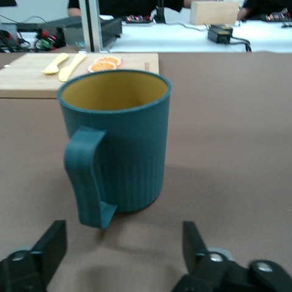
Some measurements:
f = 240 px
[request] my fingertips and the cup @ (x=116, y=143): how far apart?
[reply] 6.7 cm in a straight line.
